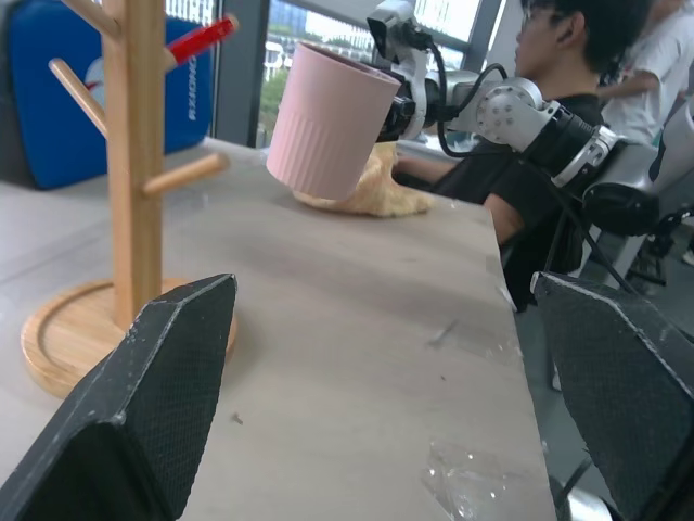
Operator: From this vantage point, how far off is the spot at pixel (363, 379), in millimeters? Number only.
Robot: 285
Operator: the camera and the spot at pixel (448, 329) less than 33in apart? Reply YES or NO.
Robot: YES
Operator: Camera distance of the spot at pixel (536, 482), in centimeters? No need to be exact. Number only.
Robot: 24
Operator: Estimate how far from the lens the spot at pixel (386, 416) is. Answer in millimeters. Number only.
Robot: 260
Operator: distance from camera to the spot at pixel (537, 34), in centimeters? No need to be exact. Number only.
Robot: 82
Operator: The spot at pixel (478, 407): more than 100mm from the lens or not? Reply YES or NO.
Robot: YES
